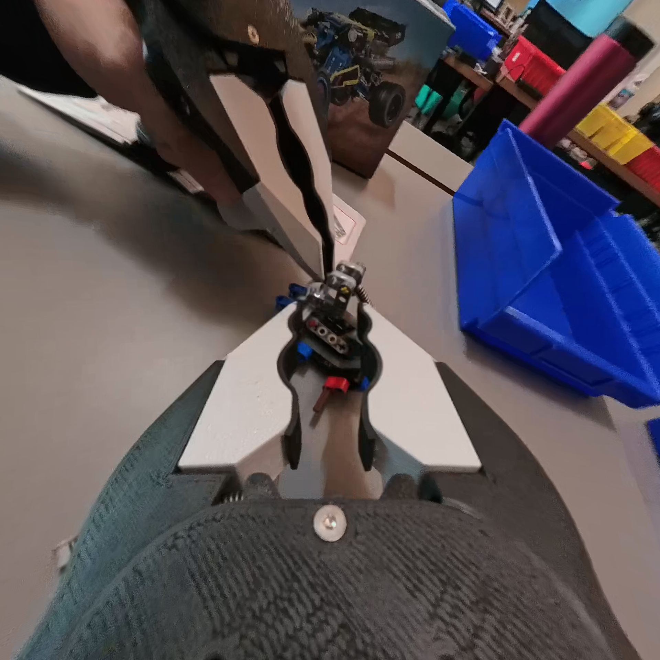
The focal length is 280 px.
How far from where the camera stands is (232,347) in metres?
0.17

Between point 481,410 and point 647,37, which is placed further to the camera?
point 647,37

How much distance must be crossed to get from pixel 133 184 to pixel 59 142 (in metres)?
0.05

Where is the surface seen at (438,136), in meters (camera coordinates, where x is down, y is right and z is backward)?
(-1.187, 0.662, -1.697)

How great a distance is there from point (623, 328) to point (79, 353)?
0.48m

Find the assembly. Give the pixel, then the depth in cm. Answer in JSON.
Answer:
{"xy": [332, 332], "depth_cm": 16.6}

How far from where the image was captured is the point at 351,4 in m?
0.23

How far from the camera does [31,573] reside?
0.325 feet

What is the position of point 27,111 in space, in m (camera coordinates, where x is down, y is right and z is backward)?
(-0.152, -0.211, -0.193)

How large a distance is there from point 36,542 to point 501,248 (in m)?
0.34

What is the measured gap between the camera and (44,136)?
18.9 cm

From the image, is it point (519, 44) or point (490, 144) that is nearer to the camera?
point (490, 144)

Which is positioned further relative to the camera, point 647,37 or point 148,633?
point 647,37

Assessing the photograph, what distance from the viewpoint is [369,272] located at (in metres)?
0.26

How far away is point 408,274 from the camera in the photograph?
0.28 metres

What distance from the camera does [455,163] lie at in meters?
0.51

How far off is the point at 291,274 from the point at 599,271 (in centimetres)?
41.3

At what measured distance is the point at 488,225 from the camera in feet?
0.95
